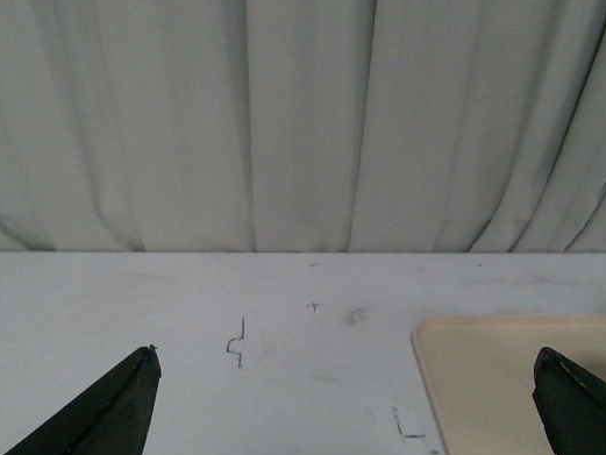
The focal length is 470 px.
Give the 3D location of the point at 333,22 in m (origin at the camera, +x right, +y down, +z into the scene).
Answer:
(0.027, -0.186, 0.428)

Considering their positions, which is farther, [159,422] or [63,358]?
[63,358]

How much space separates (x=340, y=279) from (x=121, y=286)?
0.850 ft

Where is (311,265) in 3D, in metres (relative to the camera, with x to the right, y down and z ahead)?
(0.010, 0.048, 0.583)

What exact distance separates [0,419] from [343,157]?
1.316ft

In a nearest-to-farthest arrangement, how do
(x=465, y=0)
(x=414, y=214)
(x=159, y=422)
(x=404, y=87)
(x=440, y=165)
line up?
(x=159, y=422)
(x=465, y=0)
(x=404, y=87)
(x=440, y=165)
(x=414, y=214)

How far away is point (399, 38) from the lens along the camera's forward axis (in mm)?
434

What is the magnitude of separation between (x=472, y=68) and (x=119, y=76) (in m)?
0.35

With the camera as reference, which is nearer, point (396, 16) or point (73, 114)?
point (396, 16)

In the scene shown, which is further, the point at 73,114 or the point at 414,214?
the point at 414,214

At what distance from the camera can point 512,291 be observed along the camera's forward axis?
54.4cm

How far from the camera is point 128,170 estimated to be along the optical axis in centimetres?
51.3

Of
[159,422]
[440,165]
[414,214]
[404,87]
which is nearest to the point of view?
[159,422]

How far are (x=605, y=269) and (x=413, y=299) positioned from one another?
0.874 feet

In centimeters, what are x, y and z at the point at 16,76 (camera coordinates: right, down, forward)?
(-27.9, -14.7, 45.0)

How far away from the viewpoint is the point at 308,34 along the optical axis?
1.420 ft

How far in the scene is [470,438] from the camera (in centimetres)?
36.1

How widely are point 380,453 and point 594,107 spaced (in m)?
0.40

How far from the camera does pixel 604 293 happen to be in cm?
54.3

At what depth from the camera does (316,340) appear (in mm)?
463

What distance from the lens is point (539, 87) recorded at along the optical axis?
18.64 inches

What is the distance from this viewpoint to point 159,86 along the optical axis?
1.505ft

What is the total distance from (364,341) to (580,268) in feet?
1.06
